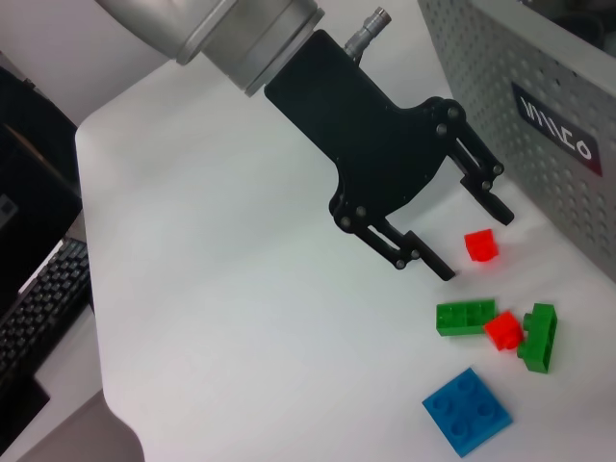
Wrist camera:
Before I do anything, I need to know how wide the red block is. 0.016 metres.
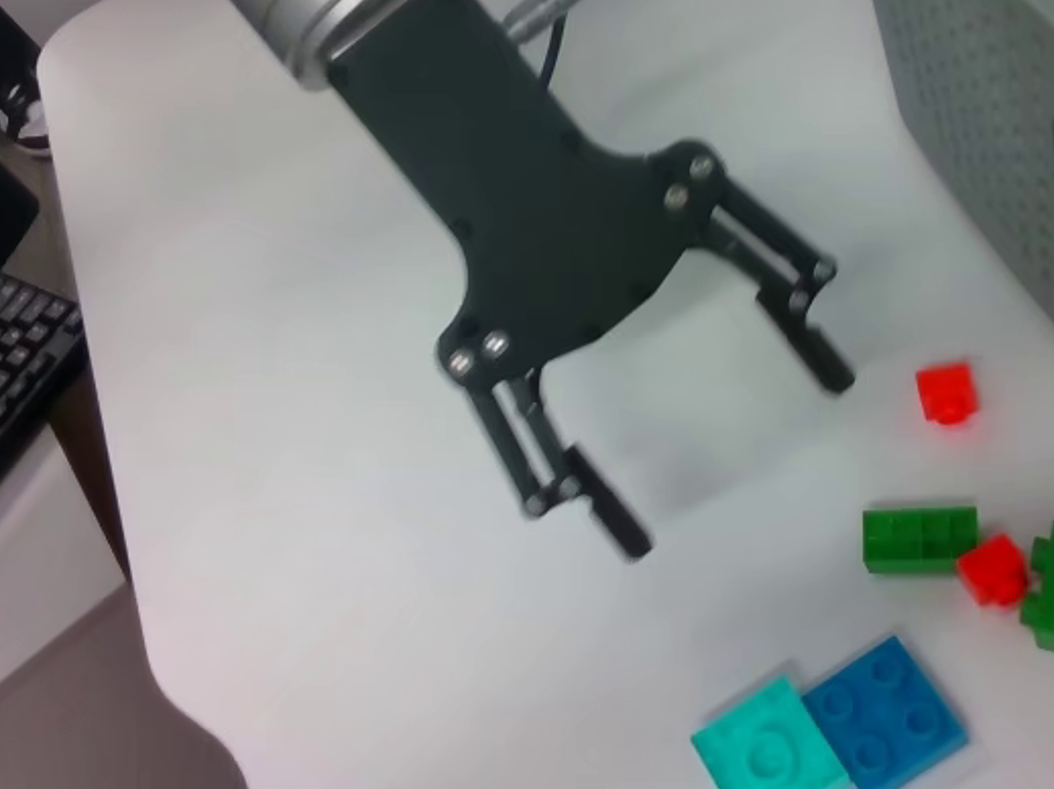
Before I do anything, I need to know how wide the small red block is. 0.015 metres.
